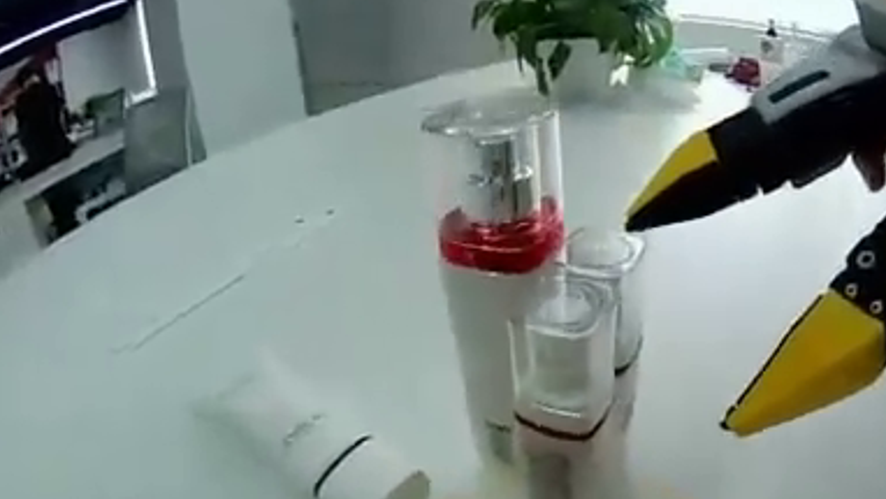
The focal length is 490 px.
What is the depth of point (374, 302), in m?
0.359
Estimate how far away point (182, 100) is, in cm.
149.0
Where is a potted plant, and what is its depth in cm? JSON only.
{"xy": [587, 17], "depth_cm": 76.5}
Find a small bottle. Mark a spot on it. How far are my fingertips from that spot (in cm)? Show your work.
Where the fingertips would meet: pixel (503, 486), depth: about 12.4 cm
Small bottle: pixel (567, 442), depth: about 14.7 cm
Forward = object depth - fingertip depth = 14.7 - 12.4 = 2.3 cm
Right of the fingertips: about 1.9 cm
Down from the fingertips: about -0.6 cm
Straight-line distance = sqrt(forward^2 + right^2 + down^2) = sqrt(2.3^2 + 1.9^2 + (-0.6)^2) = 3.0 cm
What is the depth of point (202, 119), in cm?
214.3
